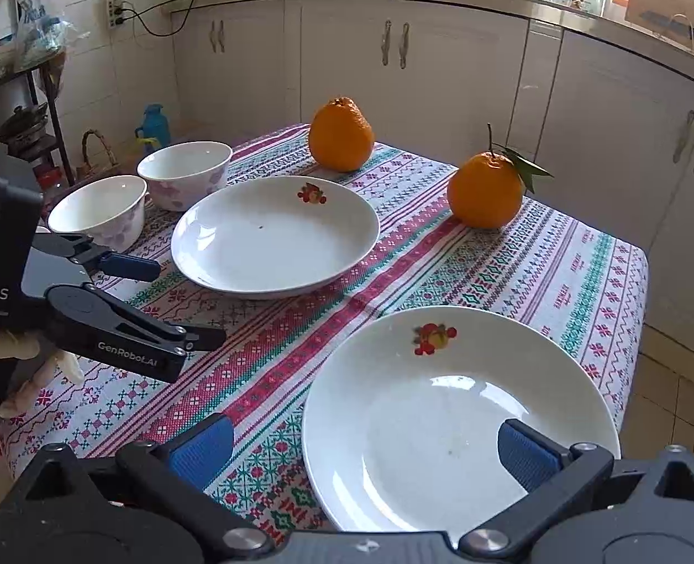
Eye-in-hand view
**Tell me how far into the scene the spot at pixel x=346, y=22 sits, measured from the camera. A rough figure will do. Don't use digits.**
Forty-three inches.

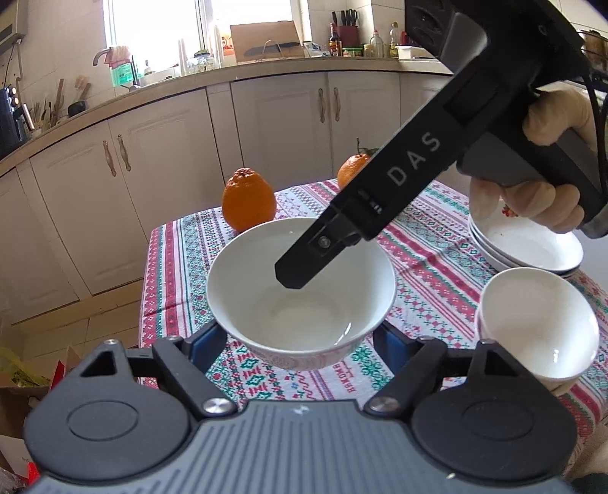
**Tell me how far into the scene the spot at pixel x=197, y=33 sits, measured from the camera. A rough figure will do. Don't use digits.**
Forty-two inches.

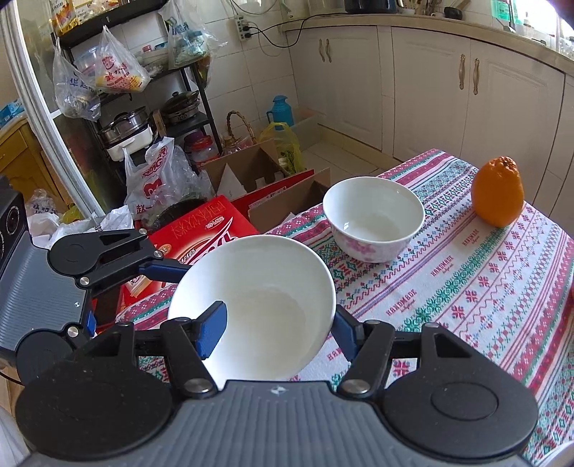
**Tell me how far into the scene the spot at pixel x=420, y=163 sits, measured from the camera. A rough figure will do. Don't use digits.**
Fifteen inches.

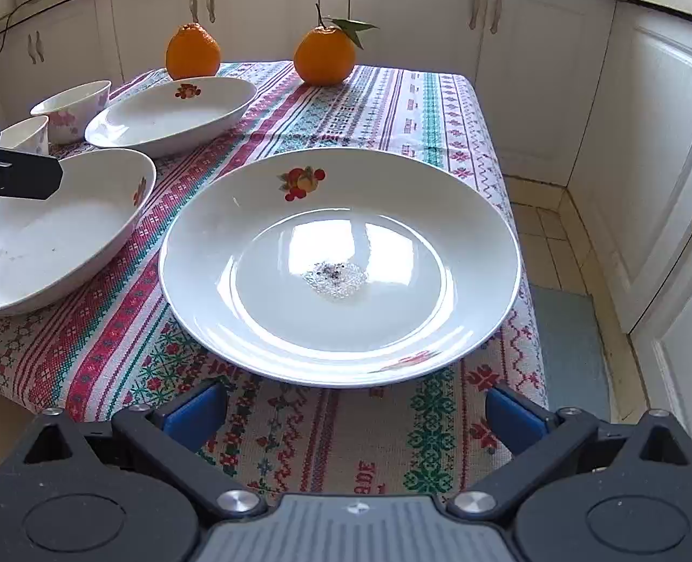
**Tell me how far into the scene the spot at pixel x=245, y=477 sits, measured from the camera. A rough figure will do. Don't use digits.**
Five inches.

